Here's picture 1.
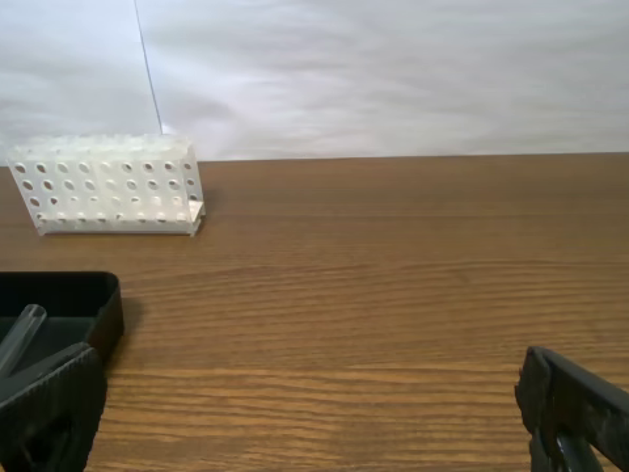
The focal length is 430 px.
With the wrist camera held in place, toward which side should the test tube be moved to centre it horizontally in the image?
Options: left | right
right
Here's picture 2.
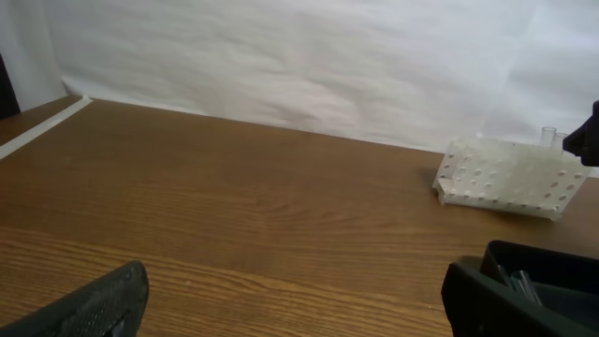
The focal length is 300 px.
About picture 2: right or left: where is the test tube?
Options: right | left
right
